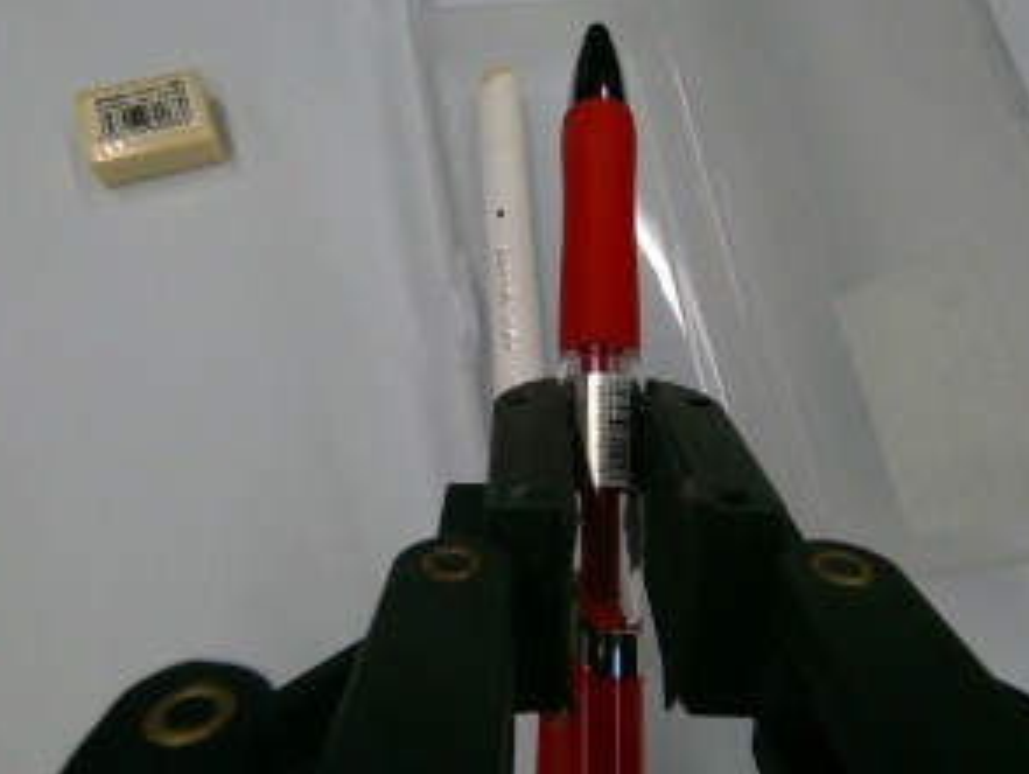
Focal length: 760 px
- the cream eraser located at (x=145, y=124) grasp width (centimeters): 3.3
